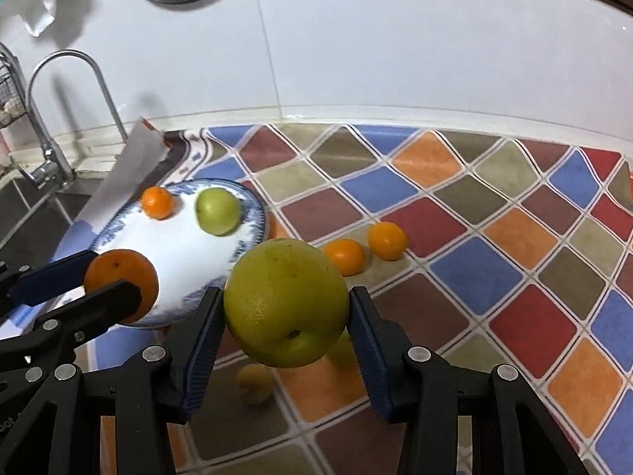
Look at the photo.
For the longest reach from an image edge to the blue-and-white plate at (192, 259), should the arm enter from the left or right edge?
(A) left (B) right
B
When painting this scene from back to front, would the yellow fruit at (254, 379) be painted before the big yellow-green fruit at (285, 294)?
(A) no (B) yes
B
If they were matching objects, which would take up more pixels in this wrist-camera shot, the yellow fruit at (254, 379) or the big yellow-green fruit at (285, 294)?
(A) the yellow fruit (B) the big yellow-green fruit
B
